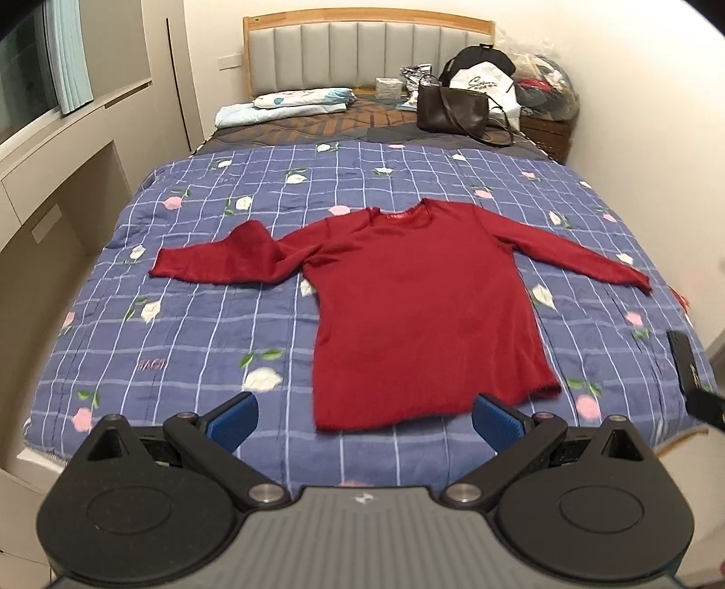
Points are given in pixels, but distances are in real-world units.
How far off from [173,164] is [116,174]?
0.65m

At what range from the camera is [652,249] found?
4.228 ft

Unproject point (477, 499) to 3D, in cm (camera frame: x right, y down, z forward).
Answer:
(2.2, 3.7, 5.7)

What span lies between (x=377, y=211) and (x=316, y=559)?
758 millimetres

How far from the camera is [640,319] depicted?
1.817 ft

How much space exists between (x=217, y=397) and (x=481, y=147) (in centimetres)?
121.8

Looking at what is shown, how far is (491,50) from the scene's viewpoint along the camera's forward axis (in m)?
1.33

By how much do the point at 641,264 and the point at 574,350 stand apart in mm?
462

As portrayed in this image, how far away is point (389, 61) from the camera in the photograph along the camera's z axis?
5.114 feet

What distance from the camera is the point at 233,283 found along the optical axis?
1.984ft

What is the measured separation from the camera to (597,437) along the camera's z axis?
7.4cm

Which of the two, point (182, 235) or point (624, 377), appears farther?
point (182, 235)

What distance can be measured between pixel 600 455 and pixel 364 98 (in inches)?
77.32

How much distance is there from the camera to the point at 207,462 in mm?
68

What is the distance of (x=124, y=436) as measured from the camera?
0.231ft

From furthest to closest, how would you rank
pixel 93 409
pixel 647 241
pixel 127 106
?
pixel 647 241 → pixel 127 106 → pixel 93 409

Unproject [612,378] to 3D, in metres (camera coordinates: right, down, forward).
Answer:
(0.427, 0.110, 0.461)

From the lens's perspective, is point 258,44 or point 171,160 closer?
point 258,44

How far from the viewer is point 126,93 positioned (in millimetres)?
1082

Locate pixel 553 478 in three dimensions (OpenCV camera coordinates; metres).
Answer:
(0.041, 0.036, 0.059)

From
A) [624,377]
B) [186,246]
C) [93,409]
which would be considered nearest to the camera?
[93,409]

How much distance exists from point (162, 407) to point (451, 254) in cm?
59.0

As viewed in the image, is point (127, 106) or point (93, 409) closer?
point (93, 409)
